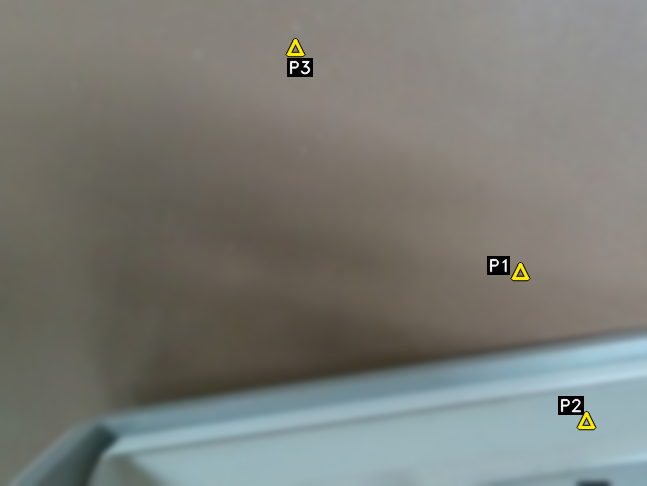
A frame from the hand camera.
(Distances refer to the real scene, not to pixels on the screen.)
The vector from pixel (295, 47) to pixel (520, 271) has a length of 4.7 in.
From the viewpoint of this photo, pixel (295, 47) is 10.5 in away.
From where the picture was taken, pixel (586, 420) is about 9.7 in away.
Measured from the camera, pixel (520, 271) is 10.6 in away.
